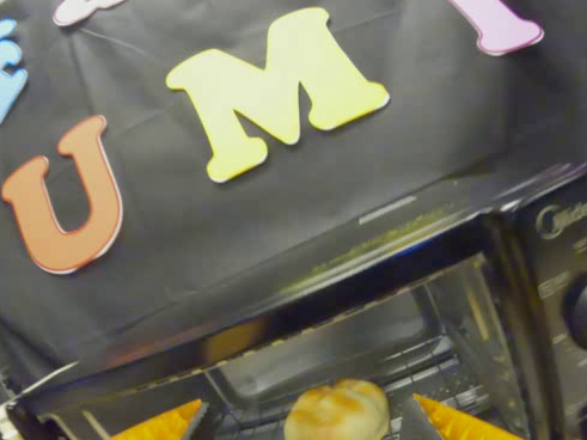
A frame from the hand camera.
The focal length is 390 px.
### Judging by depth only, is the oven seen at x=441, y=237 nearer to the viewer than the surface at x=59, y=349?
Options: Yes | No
Yes

